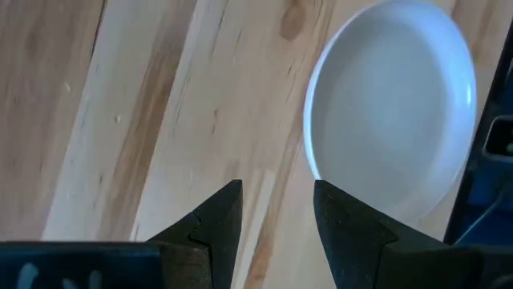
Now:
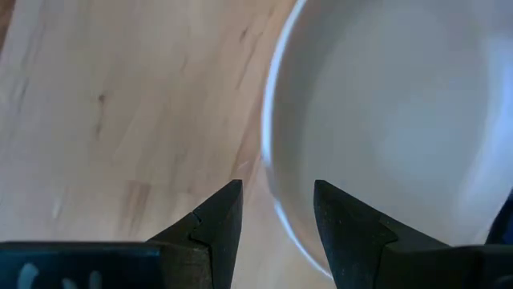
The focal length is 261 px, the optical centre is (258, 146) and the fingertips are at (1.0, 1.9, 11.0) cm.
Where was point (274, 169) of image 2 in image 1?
[313, 155]
